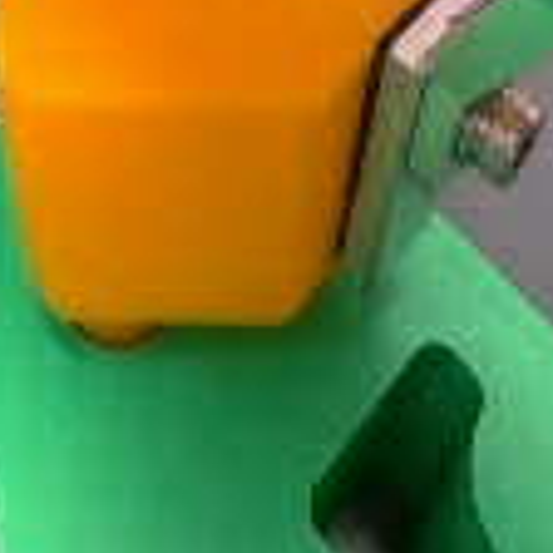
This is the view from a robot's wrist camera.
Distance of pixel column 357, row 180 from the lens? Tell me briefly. Estimated at 12 cm.
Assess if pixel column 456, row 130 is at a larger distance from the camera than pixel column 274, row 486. No
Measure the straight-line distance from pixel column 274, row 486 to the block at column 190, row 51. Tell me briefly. The distance is about 6 cm.
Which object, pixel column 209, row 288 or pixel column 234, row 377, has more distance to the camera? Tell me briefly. Pixel column 234, row 377, by depth.
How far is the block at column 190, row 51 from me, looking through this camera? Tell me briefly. The block at column 190, row 51 sits about 10 cm away.
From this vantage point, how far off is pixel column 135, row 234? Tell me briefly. Around 11 cm.
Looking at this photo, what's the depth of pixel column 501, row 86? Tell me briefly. Maybe 10 cm.
